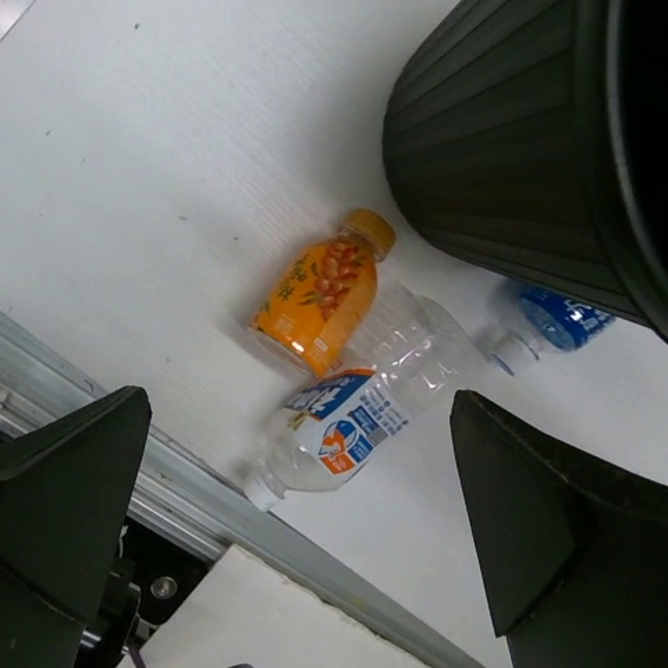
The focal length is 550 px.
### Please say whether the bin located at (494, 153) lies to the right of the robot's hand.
Yep

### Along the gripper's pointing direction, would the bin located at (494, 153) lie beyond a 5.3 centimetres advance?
Yep

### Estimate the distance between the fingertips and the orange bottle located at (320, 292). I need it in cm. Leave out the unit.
21.1

